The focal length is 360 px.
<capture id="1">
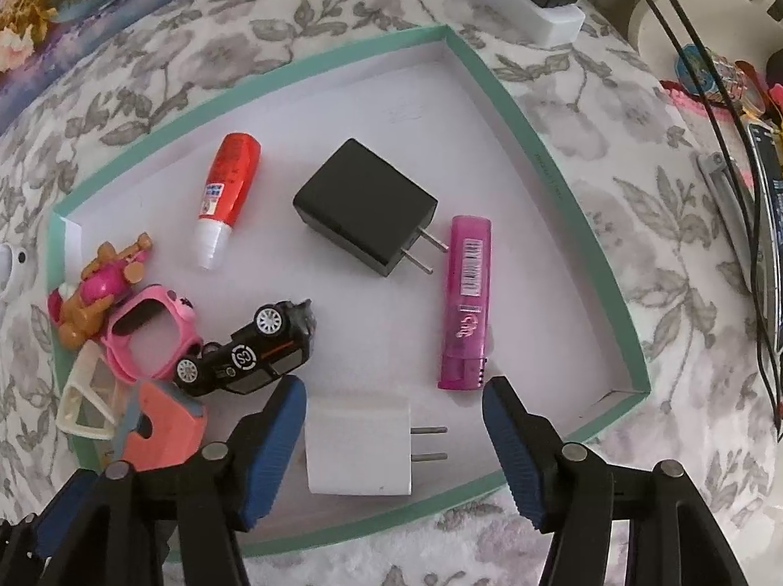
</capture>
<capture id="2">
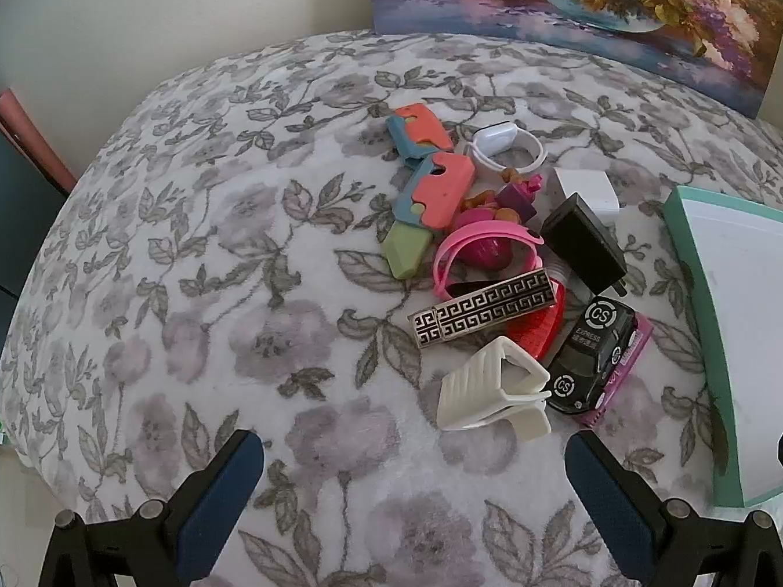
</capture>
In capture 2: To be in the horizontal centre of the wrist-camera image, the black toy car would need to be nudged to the left.
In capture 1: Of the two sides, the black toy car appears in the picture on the left.
